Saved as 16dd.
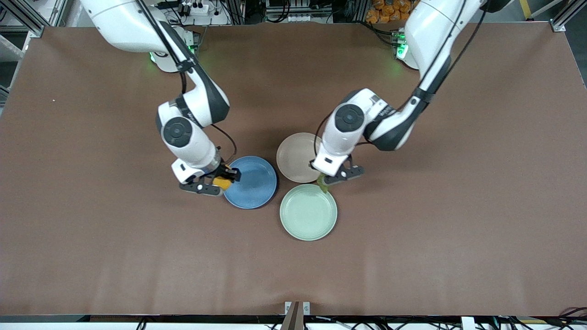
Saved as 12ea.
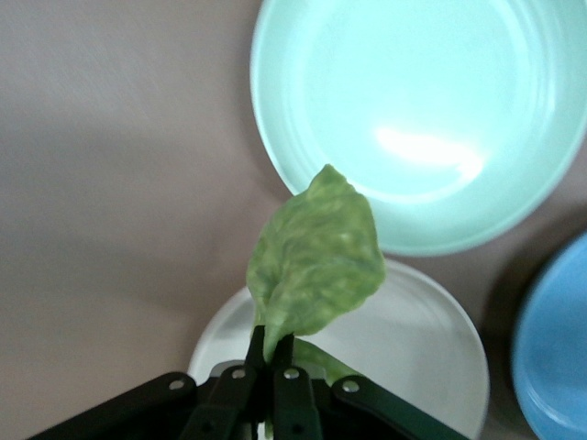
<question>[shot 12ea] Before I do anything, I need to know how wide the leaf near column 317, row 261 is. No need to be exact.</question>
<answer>Approximately 7 centimeters.</answer>
